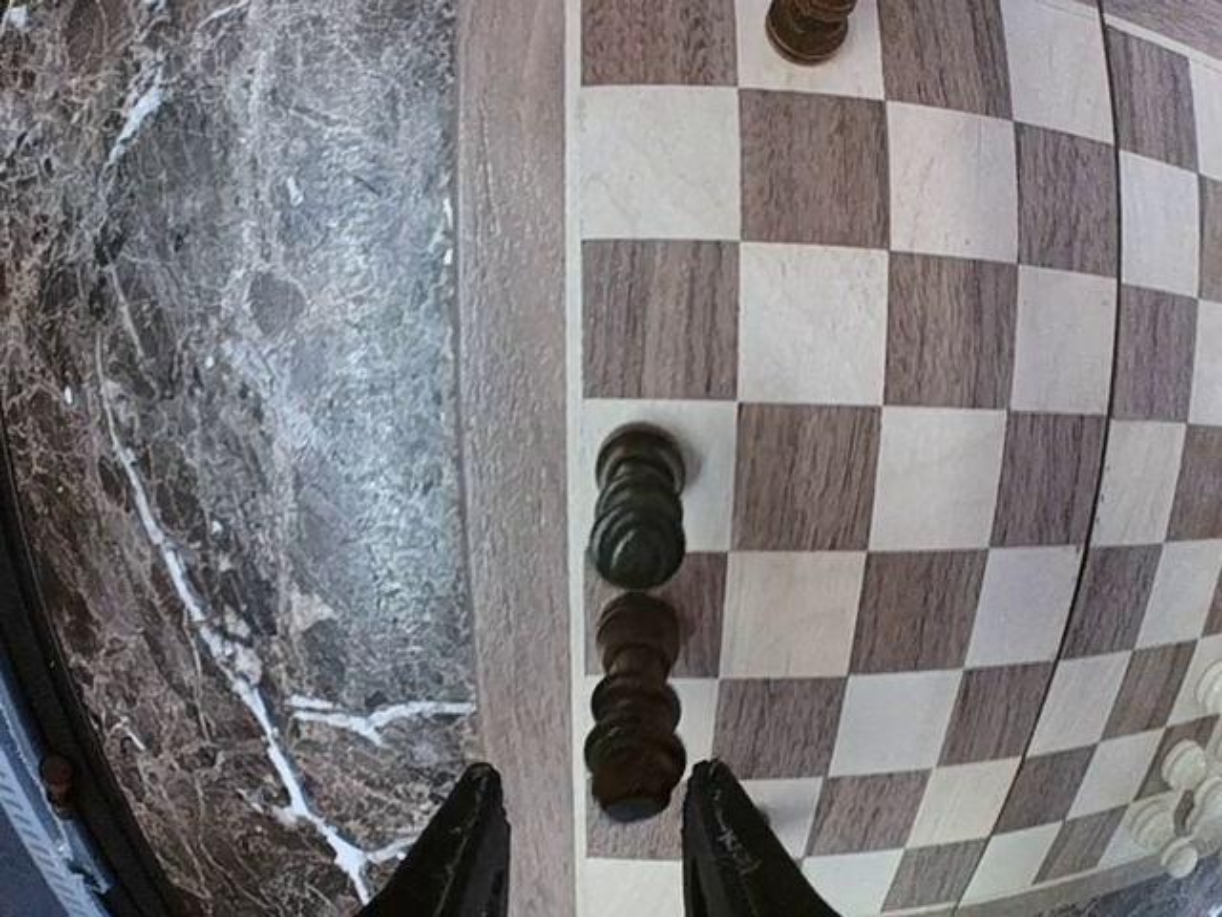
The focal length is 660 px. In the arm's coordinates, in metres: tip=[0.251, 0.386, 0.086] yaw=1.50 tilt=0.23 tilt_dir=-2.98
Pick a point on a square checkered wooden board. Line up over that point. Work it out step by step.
Square checkered wooden board: at (936, 386)
Going straight down, the gripper lands at: (595, 792)
Error right in the picture ≈ 0.066 m
Error up in the picture ≈ 0.059 m
Picture right, in the arm's axes = (cos(yaw), sin(yaw)) = (cos(1.50), sin(1.50)) = (0.071, 0.997)
Picture up, in the arm's axes = (-sin(yaw), cos(yaw)) = (-0.997, 0.071)
Move = error right × picture right + error up × picture up = 0.066 × (0.071, 0.997) + 0.059 × (-0.997, 0.071) = (-0.054, 0.070) m
Goal = tip + move = (0.251, 0.386) + (-0.054, 0.070) = (0.197, 0.456) m
Length of the move = √((-0.054)² + 0.070²) = 0.088 m
Lined up before moving (within 0.02 m)? 0.088 ≥ 0.02, so no
